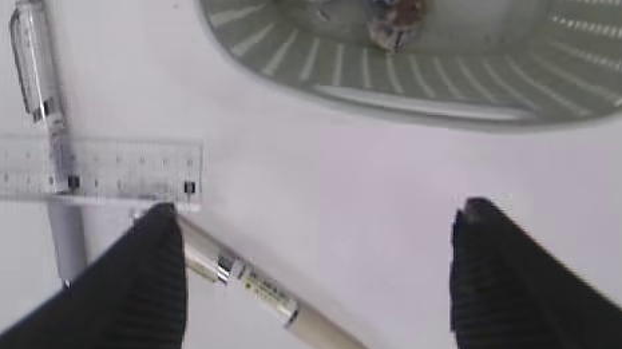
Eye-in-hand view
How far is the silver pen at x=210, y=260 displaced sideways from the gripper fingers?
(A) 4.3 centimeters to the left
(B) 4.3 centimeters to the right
A
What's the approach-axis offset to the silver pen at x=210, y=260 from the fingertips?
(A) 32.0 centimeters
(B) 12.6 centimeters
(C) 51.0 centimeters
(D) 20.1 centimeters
B
